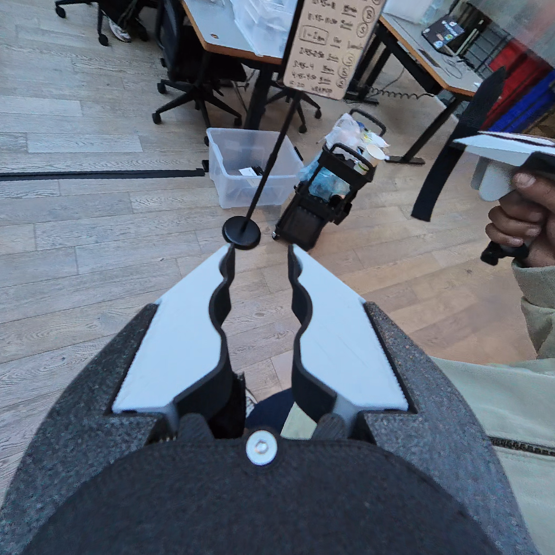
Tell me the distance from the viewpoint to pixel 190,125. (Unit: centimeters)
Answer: Approx. 204.0 centimeters.
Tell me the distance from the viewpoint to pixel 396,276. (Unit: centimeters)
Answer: Approx. 204.5 centimeters.
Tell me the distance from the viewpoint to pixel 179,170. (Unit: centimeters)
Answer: Approx. 178.6 centimeters.
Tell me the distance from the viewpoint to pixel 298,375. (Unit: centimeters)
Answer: Approx. 7.3 centimeters.
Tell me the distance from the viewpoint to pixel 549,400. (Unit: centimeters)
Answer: Approx. 24.5 centimeters.
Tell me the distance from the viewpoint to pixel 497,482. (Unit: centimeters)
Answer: Approx. 5.3 centimeters.
